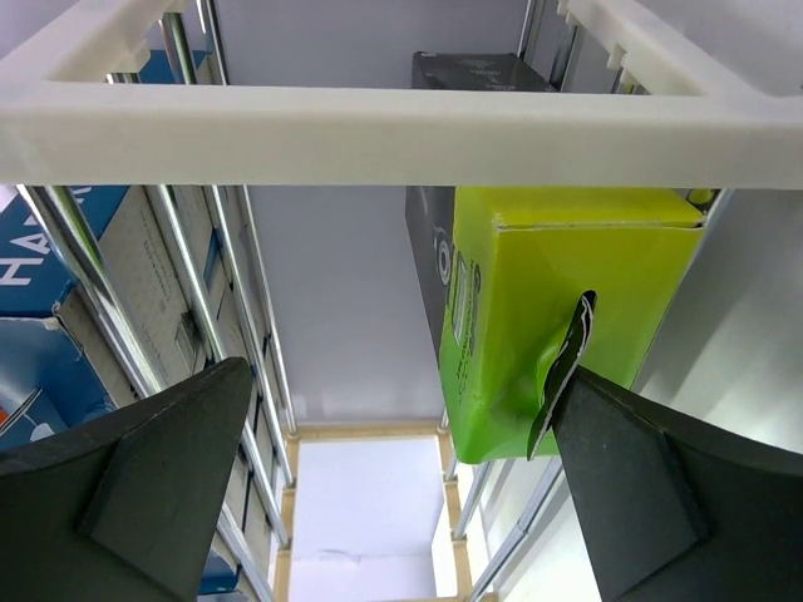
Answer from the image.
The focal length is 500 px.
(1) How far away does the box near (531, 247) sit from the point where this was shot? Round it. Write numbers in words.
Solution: Five inches.
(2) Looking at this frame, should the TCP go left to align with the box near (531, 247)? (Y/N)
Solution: N.
